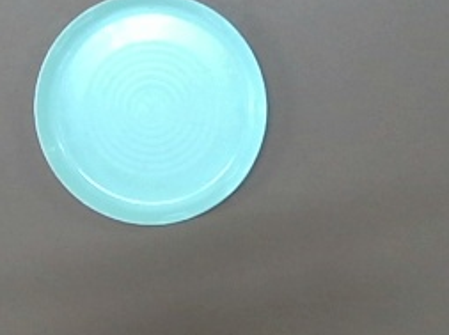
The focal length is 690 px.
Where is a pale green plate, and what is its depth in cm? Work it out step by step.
Location: (153, 107)
Edges: (98, 213), (203, 4)
Apparent size = √((203 - 98)² + (213 - 4)²) = 234 px
Actual size ≈ 18.9 cm
Depth = focal length × actual size / apparent size = 690 × 18.9 / 234 = 55.7 cm
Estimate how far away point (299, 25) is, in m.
0.551
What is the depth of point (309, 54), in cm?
55.3
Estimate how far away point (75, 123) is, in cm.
56.2
